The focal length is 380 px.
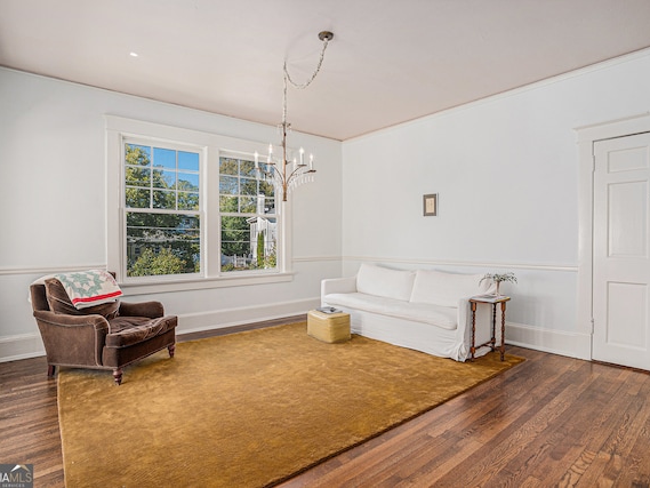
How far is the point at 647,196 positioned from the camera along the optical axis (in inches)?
132

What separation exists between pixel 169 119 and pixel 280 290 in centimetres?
276

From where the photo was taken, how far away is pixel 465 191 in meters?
4.75

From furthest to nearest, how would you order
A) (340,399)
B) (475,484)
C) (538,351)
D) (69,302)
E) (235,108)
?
(235,108)
(538,351)
(69,302)
(340,399)
(475,484)

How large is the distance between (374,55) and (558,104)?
2029mm

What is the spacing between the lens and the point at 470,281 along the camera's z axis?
13.9ft

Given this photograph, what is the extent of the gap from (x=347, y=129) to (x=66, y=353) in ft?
14.7

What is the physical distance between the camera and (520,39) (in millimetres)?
3141

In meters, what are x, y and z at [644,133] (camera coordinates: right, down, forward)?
(2.85, -0.99, 3.38)

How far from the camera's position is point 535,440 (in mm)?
2264

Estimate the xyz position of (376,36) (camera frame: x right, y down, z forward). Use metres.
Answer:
(0.42, -1.70, 3.10)

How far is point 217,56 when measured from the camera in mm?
3464

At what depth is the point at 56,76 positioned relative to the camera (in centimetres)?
389

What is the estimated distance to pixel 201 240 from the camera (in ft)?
16.5

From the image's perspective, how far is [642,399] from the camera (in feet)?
9.20

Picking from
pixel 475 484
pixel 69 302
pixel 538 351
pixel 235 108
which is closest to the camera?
pixel 475 484

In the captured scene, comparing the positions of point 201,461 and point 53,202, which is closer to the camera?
point 201,461

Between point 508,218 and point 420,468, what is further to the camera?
point 508,218

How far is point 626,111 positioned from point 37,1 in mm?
4882

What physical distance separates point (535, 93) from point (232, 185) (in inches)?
152

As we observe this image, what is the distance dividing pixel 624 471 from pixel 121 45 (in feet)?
15.0

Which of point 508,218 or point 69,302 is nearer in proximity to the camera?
point 69,302

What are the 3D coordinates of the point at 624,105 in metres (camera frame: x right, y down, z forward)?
(2.76, -1.27, 3.50)
